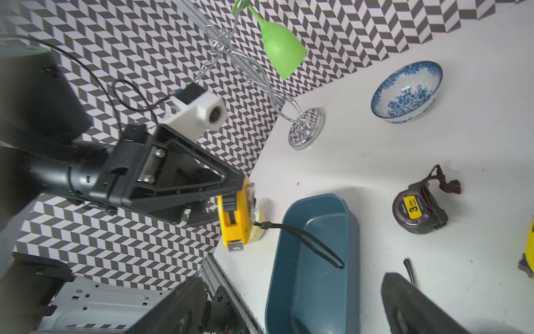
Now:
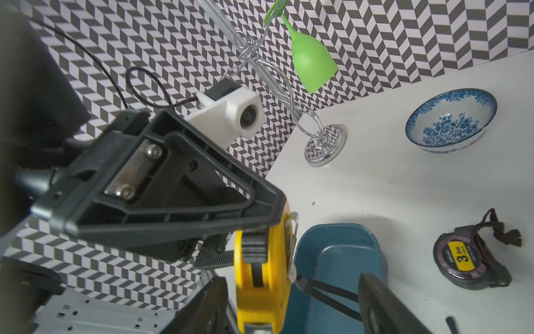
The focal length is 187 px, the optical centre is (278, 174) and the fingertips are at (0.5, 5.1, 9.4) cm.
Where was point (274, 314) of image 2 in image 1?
[243, 235]
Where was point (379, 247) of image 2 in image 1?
[349, 210]
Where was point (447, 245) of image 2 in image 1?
[402, 200]
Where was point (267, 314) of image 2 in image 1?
[239, 235]
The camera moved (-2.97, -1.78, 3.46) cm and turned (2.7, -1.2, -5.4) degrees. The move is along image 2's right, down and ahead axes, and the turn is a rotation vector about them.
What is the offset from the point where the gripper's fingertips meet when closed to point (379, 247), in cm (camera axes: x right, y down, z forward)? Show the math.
In image 1: (349, 210)
Lens distortion: small
Corrected for the turn = (349, 210) rotated by (-2.7, 1.2, 5.4) degrees = (350, 226)
Shift in x = 350 - 379 = -29 px
Pixels from centre = 350 - 278 = 72 px
Depth = (focal length × move right - pixels from centre × move ahead) / shift = (187 × (-2.97) - 72 × 3.46) / (-29) = (-555.39 - 249.12) / (-29) = -804.51 / (-29) = 27.7 cm
Right of the camera ≈ 14.8 cm
Down from the camera ≈ 10.2 cm
Offset = (right, down, depth) - fingertips = (14.8, 10.2, 27.7) - (0.5, 5.1, 9.4) = (14.3, 5.1, 18.3) cm
Is that point where the fingertips would close? no
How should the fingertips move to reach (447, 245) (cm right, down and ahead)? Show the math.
In image 1: (402, 200)
Lens distortion: small
Corrected for the turn = (402, 200) rotated by (-2.7, 1.2, 5.4) degrees = (405, 222)
Shift in x = 405 - 447 = -42 px
Pixels from centre = 405 - 278 = 127 px
Depth = (focal length × move right - pixels from centre × move ahead) / shift = (187 × (-2.97) - 127 × 3.46) / (-42) = (-555.39 - 439.42) / (-42) = -994.81 / (-42) = 23.7 cm
Right of the camera ≈ 21.4 cm
Down from the camera ≈ 8.5 cm
Offset = (right, down, depth) - fingertips = (21.4, 8.5, 23.7) - (0.5, 5.1, 9.4) = (20.9, 3.4, 14.3) cm
Is that point where the fingertips would close? no
